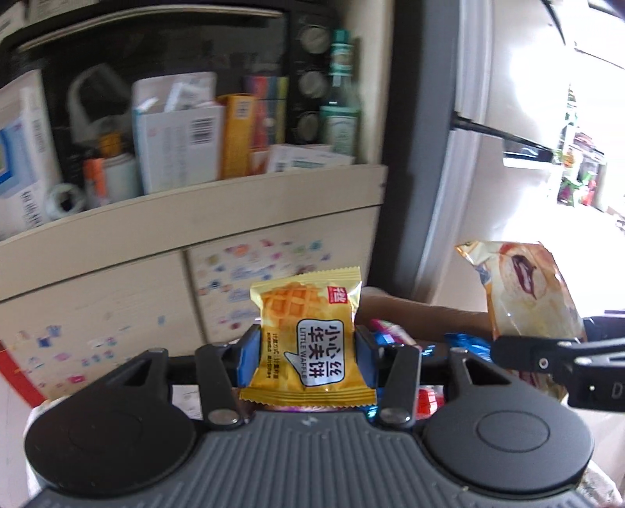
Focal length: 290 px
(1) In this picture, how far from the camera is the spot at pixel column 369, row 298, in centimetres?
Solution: roughly 34.7 cm
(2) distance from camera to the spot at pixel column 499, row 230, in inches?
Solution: roughly 17.6 in
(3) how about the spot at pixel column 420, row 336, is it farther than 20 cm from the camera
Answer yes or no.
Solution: yes
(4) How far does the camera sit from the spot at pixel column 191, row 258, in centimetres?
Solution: roughly 28.8 cm
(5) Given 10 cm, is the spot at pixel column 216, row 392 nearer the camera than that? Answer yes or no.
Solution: yes
